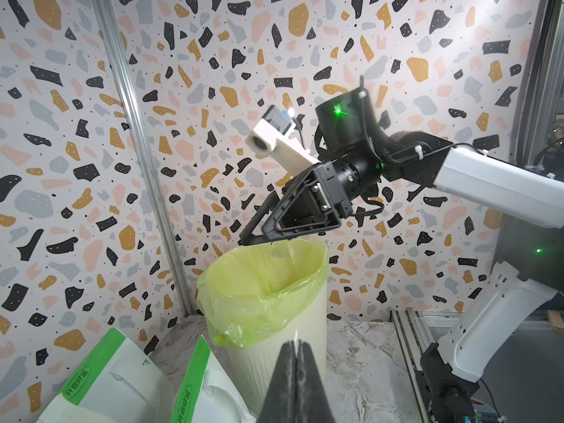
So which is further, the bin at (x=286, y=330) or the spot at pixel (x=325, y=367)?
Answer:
In terms of distance to the camera, between the bin at (x=286, y=330) and the spot at pixel (x=325, y=367) the larger belongs to the spot at pixel (x=325, y=367).
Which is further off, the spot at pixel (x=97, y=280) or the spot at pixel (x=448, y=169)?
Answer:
As for the spot at pixel (x=97, y=280) and the spot at pixel (x=448, y=169), the farther away is the spot at pixel (x=97, y=280).
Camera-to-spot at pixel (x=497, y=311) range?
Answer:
In this image, the depth of the spot at pixel (x=497, y=311) is roughly 34.4 centimetres.
